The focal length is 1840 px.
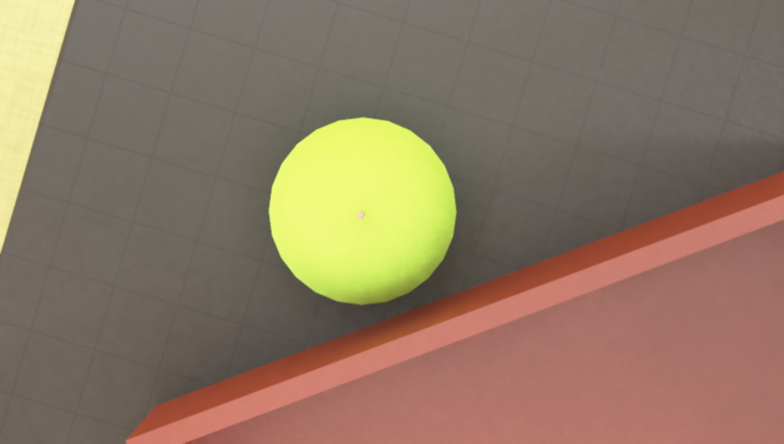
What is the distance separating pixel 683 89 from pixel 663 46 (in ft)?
0.053

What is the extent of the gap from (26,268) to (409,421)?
142 millimetres

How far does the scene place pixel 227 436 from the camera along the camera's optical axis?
0.636 meters

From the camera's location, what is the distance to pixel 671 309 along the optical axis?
0.634 meters

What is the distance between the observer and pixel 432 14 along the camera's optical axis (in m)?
0.633

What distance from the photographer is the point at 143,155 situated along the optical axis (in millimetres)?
635

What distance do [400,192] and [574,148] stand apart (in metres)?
0.082

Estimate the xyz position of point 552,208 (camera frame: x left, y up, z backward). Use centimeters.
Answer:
(-5.5, 0.5, -63.6)

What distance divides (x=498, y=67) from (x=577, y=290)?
105 mm

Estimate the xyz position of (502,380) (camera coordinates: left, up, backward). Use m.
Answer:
(-0.038, -0.055, -0.636)

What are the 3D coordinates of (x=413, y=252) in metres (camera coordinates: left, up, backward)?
(-0.007, -0.010, -0.586)

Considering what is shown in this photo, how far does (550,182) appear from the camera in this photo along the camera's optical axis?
0.636 metres

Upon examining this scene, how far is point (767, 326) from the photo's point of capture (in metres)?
0.635

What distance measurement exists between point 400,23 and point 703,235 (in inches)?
5.40

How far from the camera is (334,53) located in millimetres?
634

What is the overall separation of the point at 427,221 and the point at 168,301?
0.347 ft

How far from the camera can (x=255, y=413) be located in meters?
0.564

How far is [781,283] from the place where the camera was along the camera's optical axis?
2.080 ft
